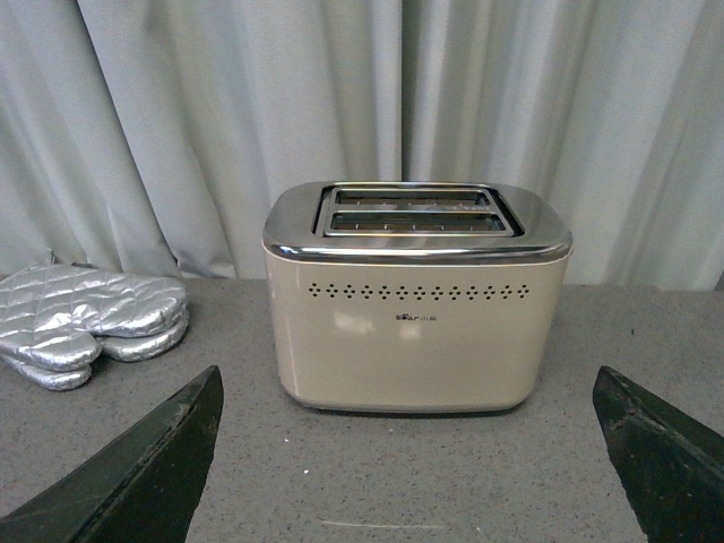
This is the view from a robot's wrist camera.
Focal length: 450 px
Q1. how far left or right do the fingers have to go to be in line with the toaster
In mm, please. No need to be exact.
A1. right 30 millimetres

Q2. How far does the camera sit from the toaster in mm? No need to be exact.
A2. about 342 millimetres

